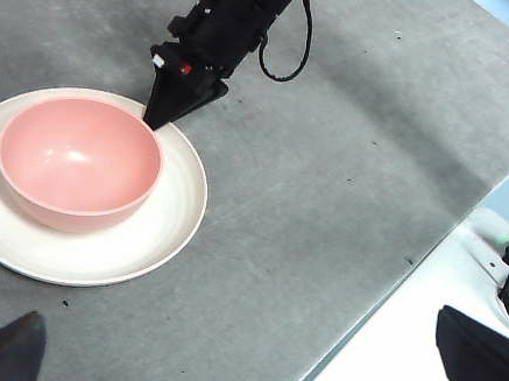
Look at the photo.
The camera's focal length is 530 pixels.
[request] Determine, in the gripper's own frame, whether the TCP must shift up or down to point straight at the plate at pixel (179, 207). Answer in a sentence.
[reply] You'd move down.
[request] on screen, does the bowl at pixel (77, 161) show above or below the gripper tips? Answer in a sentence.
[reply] In the frame, the bowl at pixel (77, 161) is above the gripper tips.
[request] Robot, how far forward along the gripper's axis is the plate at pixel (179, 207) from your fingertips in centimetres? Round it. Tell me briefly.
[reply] 33 cm more.
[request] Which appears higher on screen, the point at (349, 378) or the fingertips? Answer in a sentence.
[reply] The fingertips are higher in the image.
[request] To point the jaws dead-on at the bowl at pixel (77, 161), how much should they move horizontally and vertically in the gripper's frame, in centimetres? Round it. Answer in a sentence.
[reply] Go 15 cm to the left and 6 cm down.
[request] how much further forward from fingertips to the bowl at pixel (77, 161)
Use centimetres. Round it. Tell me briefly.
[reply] Close to 34 cm.
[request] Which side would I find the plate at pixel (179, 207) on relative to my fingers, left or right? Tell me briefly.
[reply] Left for the plate at pixel (179, 207).
